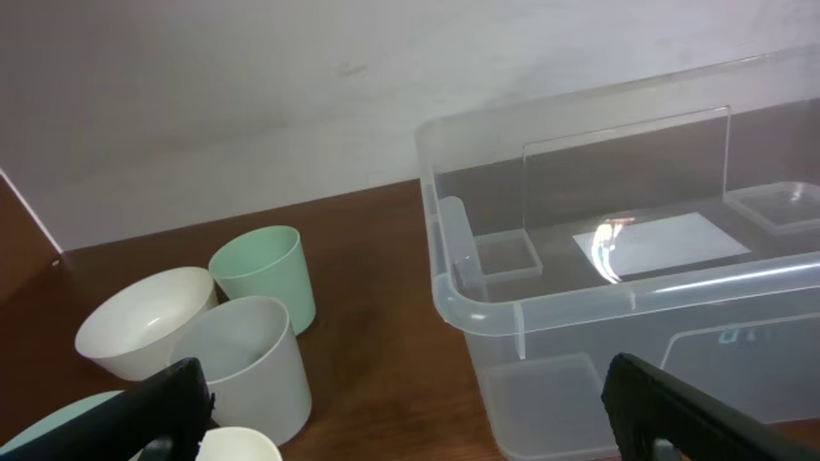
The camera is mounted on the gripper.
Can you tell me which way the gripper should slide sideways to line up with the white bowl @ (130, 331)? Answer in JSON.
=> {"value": "left"}
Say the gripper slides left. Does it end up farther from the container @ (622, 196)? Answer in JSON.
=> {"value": true}
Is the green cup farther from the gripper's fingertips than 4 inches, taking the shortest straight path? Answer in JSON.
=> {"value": true}
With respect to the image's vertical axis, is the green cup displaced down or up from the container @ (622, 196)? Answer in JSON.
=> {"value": "down"}
